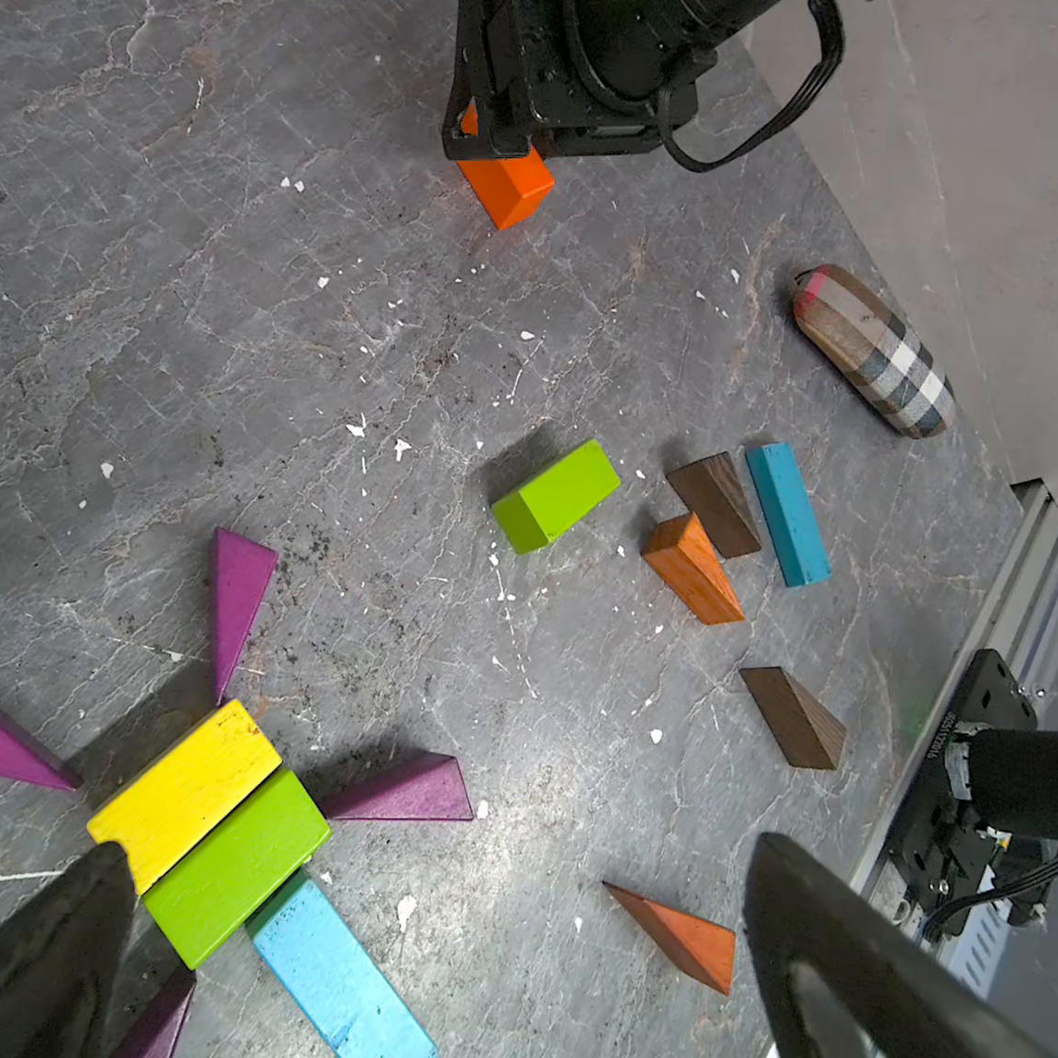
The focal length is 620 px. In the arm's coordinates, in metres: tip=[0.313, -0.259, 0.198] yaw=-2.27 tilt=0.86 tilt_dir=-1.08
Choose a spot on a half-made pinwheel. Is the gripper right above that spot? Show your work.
Half-made pinwheel: pixel (216, 829)
Spot straight below the gripper: (276, 802)
Gap right in the picture ≈ -0.020 m
Gap up in the picture ≈ -0.008 m
Picture right, in the arm's axes = (cos(yaw), sin(yaw)) = (cos(-2.27), sin(-2.27)) = (-0.644, -0.765)
Picture up, in the arm's axes = (-sin(yaw), cos(yaw)) = (0.765, -0.644)
Move = gap right × picture right + gap up × picture up = -0.020 × (-0.644, -0.765) + (-0.008) × (0.765, -0.644) = (0.007, 0.020) m
Goal = tip + move = (0.313, -0.259) + (0.007, 0.020) = (0.320, -0.239) m
Distance to move = √(0.007² + 0.020²) = 0.021 m
Lined up (within 0.02 m)? 0.021 ≥ 0.02, so no
